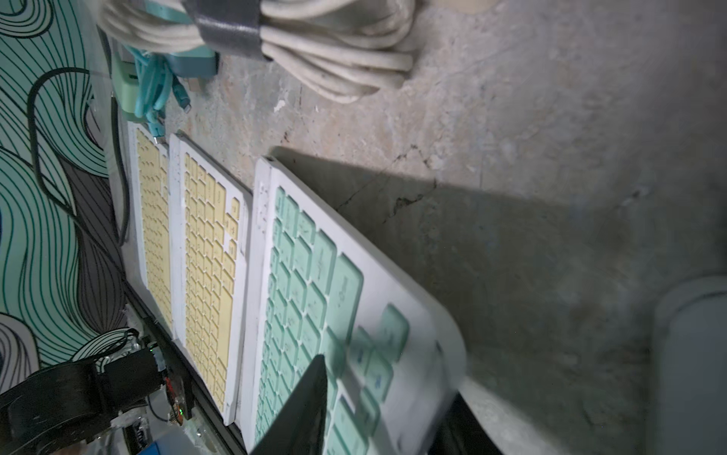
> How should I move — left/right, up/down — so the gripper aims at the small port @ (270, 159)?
Left by 5.9 centimeters and up by 5.3 centimeters
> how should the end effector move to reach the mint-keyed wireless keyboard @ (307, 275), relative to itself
Left by 2.9 centimeters, up by 1.7 centimeters and forward by 3.1 centimeters
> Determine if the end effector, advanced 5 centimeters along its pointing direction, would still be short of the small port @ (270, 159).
Yes
